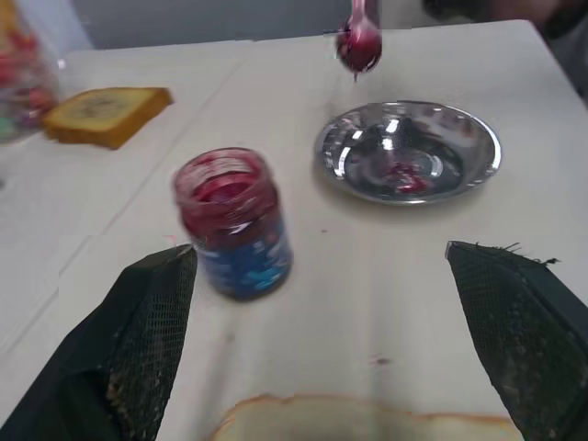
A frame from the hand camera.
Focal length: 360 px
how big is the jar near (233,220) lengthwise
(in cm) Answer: 9.2 cm
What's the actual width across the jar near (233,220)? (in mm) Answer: 51 mm
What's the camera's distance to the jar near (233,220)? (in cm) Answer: 18.3 cm
